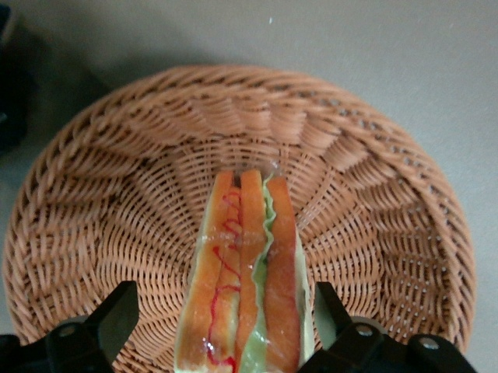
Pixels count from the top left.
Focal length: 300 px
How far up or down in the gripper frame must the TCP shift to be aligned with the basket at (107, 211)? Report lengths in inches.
You'd move 1.0 in up.
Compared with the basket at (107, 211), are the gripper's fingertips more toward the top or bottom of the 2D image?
The gripper's fingertips are closer to the bottom edge than the basket at (107, 211).
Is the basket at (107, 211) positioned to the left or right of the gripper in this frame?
Left.
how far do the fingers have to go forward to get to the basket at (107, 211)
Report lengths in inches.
Around 2.6 in forward.
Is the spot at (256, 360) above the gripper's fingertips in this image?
No.
